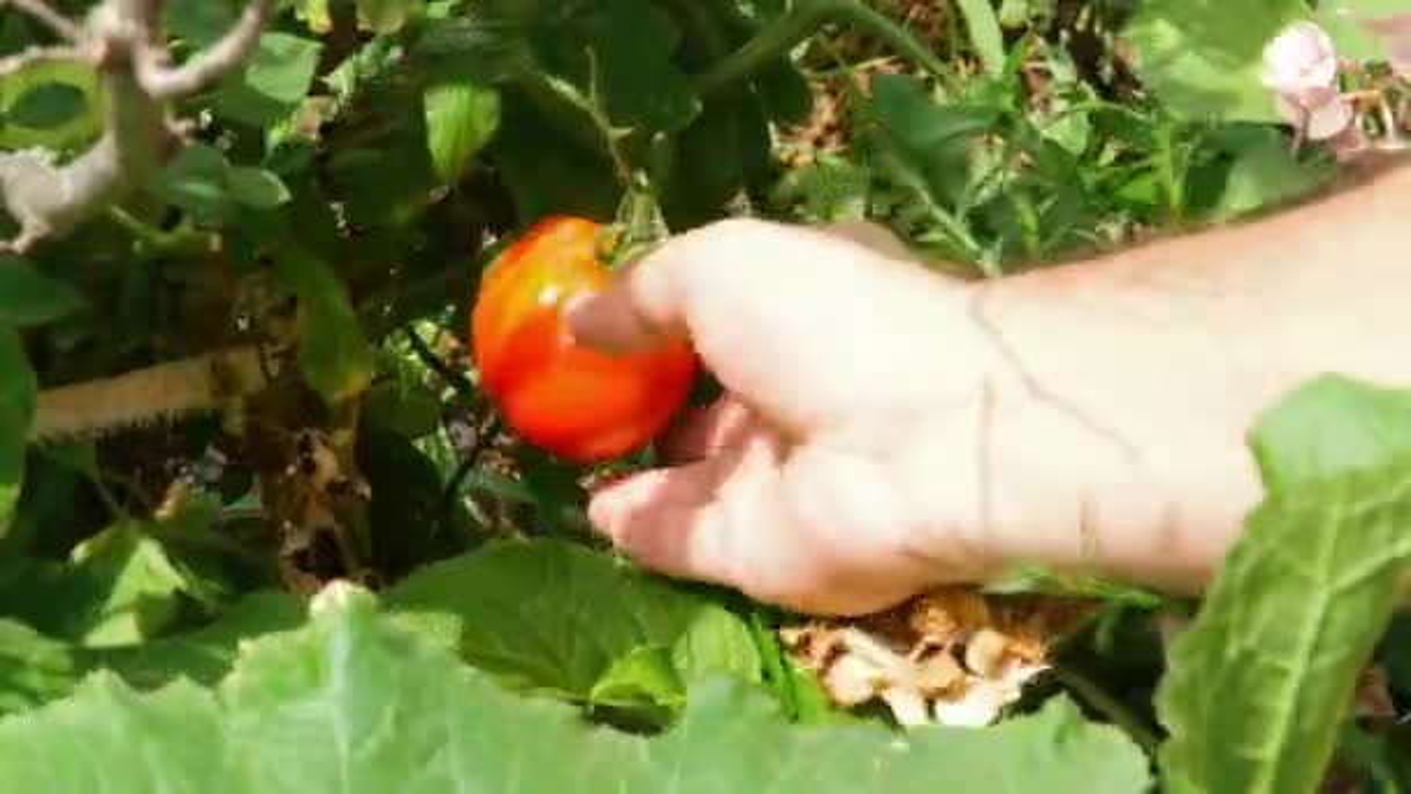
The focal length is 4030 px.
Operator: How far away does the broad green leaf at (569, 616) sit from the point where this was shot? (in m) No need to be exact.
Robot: 1.2
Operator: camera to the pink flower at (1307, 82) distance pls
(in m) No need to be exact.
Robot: 1.4
